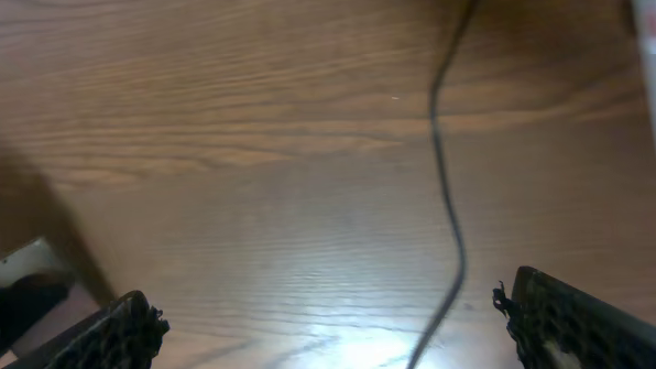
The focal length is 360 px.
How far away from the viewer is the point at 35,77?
0.42 m

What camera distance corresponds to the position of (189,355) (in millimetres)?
383

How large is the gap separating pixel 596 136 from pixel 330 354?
309 mm

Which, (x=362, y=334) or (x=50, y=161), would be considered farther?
(x=50, y=161)

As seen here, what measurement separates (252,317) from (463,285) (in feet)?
0.69

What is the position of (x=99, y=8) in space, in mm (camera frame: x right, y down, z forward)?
(-263, -203, 398)

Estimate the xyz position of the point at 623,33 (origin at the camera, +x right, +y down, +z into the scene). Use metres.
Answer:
(0.245, -0.125, 0.300)

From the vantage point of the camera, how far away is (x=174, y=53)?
0.38 metres

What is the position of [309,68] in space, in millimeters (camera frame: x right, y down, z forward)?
(-18, -114, 352)

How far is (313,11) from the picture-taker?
350mm

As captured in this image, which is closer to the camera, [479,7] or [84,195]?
[479,7]

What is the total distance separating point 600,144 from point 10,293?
21.80 inches

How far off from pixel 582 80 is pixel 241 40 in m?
0.32

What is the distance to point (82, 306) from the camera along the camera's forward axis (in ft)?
1.25

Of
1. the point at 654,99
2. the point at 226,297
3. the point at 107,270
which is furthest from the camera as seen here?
the point at 107,270

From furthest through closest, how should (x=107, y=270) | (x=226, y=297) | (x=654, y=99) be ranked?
(x=107, y=270)
(x=226, y=297)
(x=654, y=99)

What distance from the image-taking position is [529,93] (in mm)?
314

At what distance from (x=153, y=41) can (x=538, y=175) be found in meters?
0.41

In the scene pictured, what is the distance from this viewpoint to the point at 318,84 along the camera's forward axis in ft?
1.15

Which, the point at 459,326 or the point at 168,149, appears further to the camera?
the point at 168,149

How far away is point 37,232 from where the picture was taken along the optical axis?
0.42m

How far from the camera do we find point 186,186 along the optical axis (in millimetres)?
380

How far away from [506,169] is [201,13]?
13.46 inches
